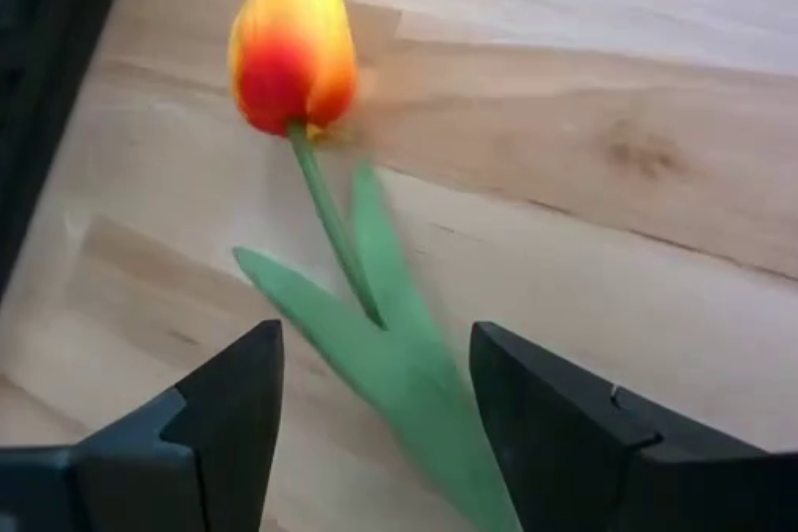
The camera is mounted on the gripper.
Input: Calculate the tool-frame translation, excluding approach, that aligns the gripper with the orange-yellow tulip located at (x=293, y=49). Reply in plain English.
Output: Needs 0.8 inches to the left and 2.4 inches up to point at the orange-yellow tulip located at (x=293, y=49).
Input: How far in the gripper's pointing direction does the orange-yellow tulip located at (x=293, y=49) lie beyond the fingertips? Tell me briefly.
Output: 1.6 inches along the approach axis.
